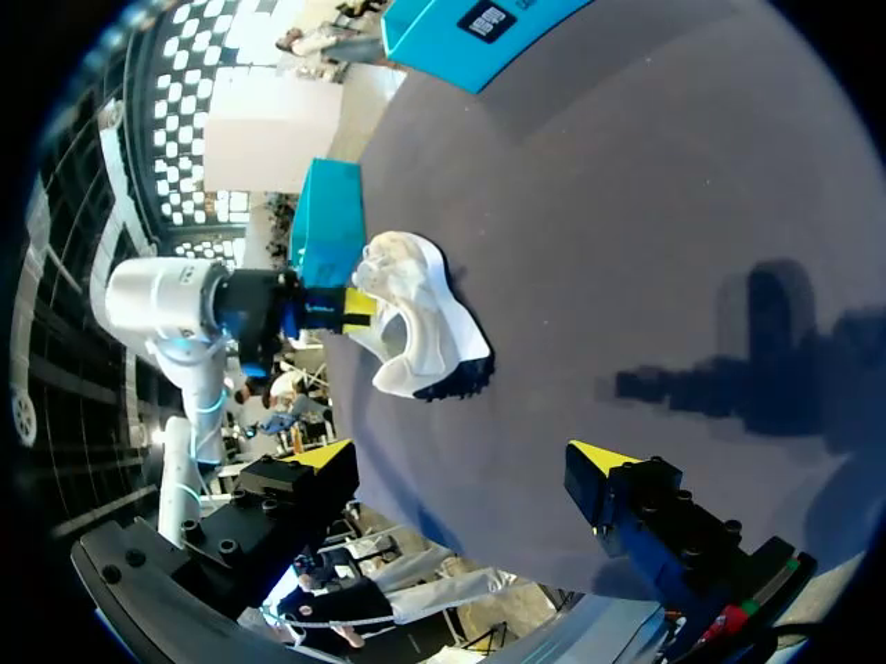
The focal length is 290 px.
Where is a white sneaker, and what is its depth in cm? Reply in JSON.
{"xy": [422, 335], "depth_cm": 31.0}
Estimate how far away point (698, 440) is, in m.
0.15
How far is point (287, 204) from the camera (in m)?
5.56
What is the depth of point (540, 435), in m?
0.27
